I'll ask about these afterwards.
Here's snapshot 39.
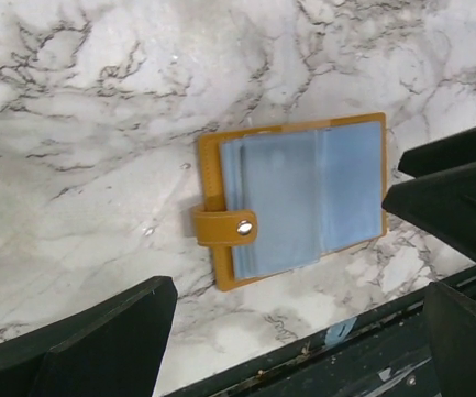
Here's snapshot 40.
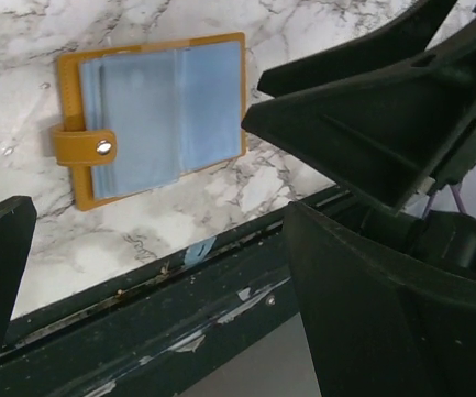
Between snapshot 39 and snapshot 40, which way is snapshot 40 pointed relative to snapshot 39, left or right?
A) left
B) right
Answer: B) right
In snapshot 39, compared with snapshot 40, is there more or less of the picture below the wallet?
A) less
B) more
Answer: A) less
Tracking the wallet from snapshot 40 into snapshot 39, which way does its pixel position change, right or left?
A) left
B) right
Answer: B) right
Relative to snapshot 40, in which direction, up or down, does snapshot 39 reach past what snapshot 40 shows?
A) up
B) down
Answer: A) up
